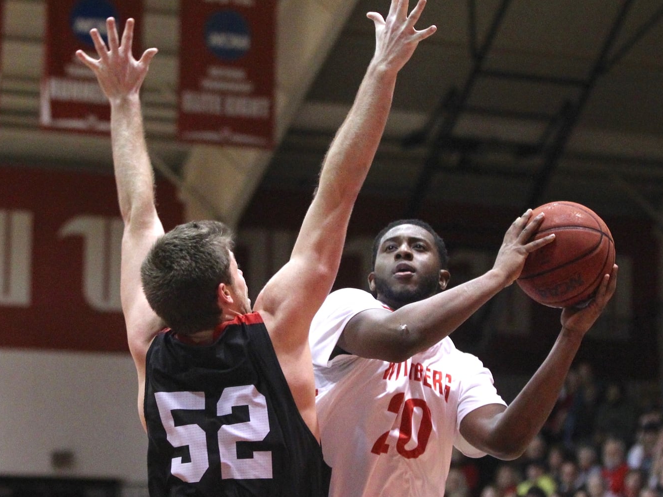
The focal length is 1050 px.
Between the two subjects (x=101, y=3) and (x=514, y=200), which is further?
(x=514, y=200)

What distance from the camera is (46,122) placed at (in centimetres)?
896

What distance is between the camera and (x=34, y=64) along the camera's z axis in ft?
41.5

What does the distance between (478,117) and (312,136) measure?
2.22 m

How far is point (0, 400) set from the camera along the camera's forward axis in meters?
14.3

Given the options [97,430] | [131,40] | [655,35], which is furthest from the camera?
[97,430]

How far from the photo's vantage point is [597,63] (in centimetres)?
1154

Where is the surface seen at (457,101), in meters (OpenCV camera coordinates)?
(1.46, -1.71, 12.22)

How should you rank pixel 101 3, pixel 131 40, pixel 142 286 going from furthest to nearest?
pixel 101 3 → pixel 131 40 → pixel 142 286

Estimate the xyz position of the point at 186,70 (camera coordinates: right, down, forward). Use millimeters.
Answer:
(-1252, -1542, 9095)

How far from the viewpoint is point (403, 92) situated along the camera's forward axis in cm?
1295

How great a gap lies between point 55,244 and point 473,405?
1180cm

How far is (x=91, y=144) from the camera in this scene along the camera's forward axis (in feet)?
47.7

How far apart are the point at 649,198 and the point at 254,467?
1440 cm

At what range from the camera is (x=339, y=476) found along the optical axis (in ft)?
12.5

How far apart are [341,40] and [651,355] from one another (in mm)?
7521

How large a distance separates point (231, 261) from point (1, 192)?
491 inches

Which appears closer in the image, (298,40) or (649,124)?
(298,40)

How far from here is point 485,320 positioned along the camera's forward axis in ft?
43.2

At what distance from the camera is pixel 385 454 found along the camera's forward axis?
3.79 metres

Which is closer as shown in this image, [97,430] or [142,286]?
[142,286]

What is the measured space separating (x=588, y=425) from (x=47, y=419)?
7.20 meters

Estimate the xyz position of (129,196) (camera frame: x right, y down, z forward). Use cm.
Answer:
(-72, -19, 375)
